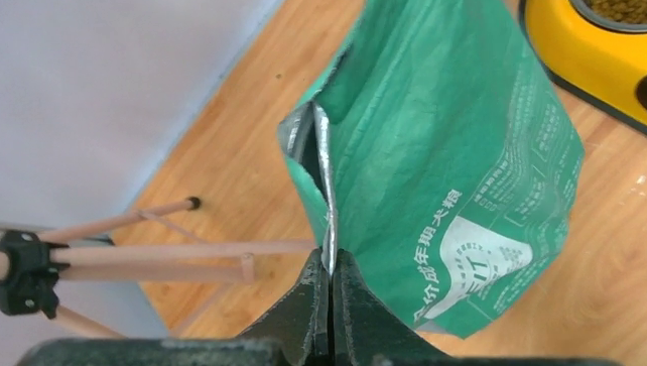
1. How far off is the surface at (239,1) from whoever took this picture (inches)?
24.6 in
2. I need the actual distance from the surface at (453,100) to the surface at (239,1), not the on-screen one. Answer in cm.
54.1 cm
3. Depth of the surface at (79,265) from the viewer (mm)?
311 mm
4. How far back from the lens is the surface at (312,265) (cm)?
12.6 cm
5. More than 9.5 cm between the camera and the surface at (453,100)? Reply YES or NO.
YES
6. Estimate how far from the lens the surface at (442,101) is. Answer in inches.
6.1 in
